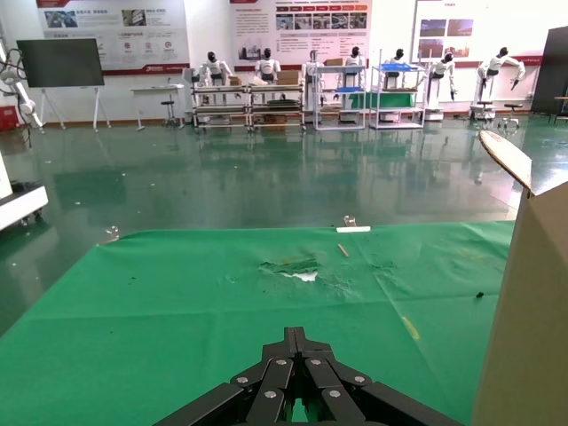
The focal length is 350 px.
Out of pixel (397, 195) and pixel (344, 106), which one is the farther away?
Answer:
pixel (344, 106)
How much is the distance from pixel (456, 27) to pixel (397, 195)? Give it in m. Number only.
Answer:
4.25
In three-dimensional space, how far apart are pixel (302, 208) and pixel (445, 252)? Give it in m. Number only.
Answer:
2.04
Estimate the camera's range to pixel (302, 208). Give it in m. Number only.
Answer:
2.73
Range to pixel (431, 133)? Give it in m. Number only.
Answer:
5.03
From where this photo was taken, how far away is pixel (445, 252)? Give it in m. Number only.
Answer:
0.70
